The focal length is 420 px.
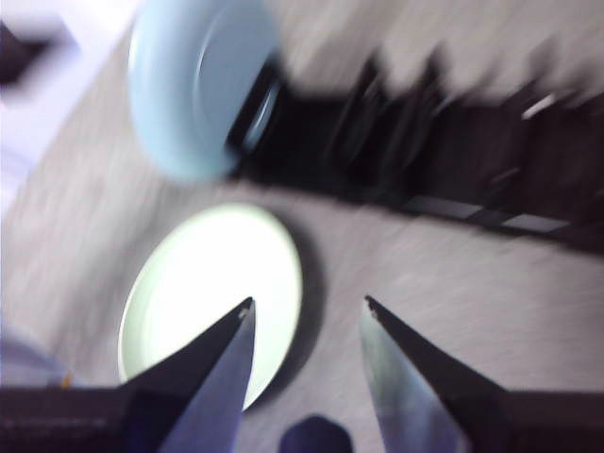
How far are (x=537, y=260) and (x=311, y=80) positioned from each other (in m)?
0.307

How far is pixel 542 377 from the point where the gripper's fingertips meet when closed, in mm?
203

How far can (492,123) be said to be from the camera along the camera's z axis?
333mm

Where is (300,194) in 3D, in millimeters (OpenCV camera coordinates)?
(-9, -30, 417)

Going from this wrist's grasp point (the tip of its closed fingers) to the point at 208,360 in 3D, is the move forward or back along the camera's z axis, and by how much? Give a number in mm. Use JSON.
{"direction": "back", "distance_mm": 33}

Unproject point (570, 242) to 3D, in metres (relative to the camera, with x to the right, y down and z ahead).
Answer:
(0.167, 0.011, 0.274)

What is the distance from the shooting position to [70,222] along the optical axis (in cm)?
60.6

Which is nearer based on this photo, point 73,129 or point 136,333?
point 136,333

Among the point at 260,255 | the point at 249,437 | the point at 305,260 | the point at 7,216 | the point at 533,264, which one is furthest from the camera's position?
the point at 7,216

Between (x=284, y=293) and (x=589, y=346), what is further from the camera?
(x=284, y=293)

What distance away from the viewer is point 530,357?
0.265 meters

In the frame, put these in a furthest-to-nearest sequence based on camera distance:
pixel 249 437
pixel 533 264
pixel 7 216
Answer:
pixel 7 216, pixel 249 437, pixel 533 264

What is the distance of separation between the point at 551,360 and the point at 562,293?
1.70 inches

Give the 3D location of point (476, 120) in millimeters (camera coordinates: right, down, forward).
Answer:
(132, -84, 340)

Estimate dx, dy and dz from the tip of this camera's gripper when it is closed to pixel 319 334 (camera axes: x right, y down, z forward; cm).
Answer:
(0.7, 5.9, 21.9)

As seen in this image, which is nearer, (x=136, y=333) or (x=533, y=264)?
(x=533, y=264)

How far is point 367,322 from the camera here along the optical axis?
0.394 ft

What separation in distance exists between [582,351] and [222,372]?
0.246 meters

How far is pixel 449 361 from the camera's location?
3.59 inches

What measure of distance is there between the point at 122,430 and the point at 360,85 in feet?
1.025

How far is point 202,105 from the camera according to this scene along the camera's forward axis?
34.1cm

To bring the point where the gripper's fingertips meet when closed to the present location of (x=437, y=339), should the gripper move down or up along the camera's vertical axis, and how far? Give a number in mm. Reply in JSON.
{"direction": "down", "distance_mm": 50}

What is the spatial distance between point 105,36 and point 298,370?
2.433ft

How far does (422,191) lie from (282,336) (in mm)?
161

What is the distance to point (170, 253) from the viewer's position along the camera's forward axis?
45.2cm

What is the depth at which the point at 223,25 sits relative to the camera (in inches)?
13.05

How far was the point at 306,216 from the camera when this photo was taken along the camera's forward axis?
0.402 metres
